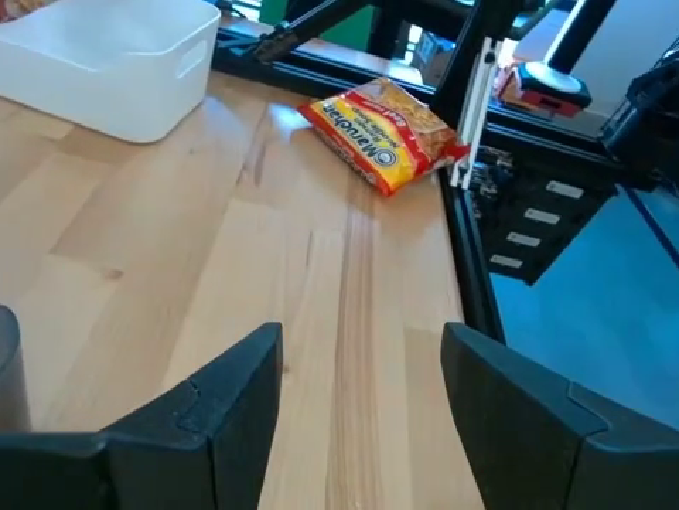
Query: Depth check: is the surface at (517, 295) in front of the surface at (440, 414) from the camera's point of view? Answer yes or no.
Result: No.
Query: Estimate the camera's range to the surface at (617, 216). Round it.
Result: 93 inches.
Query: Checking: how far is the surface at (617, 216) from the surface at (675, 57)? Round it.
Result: 84 inches.
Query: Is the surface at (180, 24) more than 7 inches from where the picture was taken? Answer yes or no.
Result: Yes.
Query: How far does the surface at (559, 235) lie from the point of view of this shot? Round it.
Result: 24 inches.
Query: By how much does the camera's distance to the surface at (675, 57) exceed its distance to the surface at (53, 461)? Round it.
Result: 19 inches.
